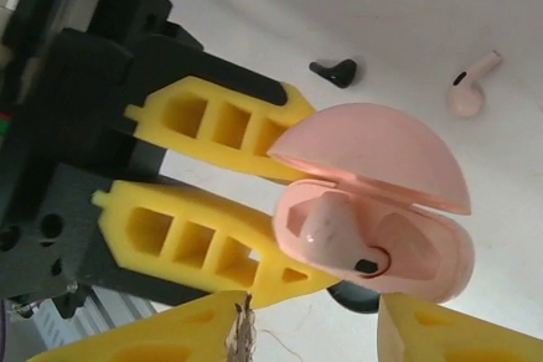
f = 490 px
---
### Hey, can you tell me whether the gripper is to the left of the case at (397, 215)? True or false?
True

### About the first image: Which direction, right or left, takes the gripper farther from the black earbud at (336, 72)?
left

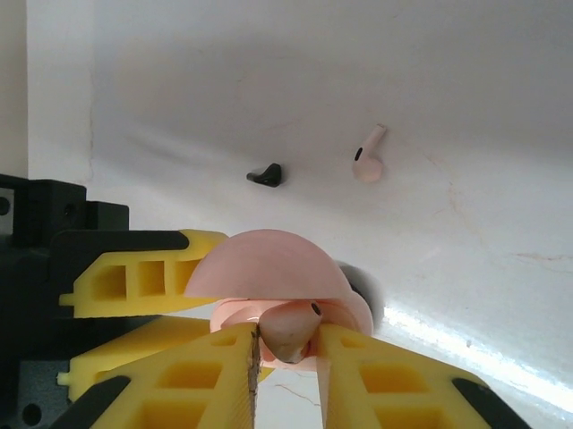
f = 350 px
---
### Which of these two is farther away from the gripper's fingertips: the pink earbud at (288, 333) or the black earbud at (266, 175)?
black earbud

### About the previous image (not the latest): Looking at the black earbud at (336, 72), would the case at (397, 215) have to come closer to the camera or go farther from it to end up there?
farther

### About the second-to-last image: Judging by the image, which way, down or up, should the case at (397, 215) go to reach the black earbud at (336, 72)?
up

